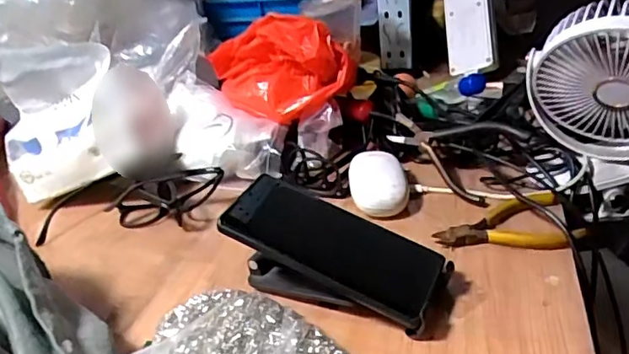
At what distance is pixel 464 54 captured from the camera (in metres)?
0.994

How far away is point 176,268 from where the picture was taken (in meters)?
0.494

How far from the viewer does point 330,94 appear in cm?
62.5

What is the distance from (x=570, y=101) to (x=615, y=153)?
74mm

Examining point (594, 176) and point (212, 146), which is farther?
point (212, 146)

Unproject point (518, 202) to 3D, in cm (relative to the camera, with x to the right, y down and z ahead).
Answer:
(18.5, 2.3, 50.5)

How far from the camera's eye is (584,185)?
53.3cm

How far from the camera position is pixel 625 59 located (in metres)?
0.497

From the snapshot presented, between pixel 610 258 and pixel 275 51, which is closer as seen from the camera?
pixel 275 51

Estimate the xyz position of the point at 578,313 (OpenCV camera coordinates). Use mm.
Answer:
(187, 97, 396)

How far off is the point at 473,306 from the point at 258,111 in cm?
34.3

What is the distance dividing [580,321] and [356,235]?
0.559ft

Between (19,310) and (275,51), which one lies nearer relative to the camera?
(19,310)

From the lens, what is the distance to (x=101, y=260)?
1.693ft

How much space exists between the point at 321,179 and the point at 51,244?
0.919 ft

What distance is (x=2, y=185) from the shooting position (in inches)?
26.89

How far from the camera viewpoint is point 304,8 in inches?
30.97

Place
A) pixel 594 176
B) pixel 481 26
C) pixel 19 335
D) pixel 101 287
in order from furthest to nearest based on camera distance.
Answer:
pixel 481 26 → pixel 594 176 → pixel 101 287 → pixel 19 335

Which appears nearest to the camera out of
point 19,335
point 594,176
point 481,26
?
point 19,335

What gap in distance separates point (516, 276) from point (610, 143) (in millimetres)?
241

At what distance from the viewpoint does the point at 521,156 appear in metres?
0.576

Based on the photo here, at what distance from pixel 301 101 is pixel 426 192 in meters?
0.172

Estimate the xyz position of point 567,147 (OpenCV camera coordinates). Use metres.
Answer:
(0.261, -0.030, 0.574)
